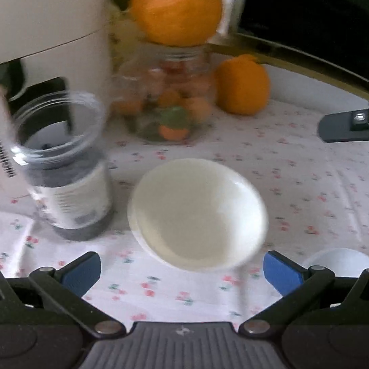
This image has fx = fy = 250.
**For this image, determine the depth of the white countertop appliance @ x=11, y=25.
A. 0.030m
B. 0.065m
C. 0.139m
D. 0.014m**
C. 0.139m

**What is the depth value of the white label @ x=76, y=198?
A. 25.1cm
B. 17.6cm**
B. 17.6cm

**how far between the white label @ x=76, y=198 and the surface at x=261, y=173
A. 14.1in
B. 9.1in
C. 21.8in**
B. 9.1in

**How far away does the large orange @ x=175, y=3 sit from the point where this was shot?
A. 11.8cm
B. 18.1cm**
B. 18.1cm

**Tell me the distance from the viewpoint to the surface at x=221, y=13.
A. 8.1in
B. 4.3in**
A. 8.1in

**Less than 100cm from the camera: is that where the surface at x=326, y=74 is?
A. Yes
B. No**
A. Yes

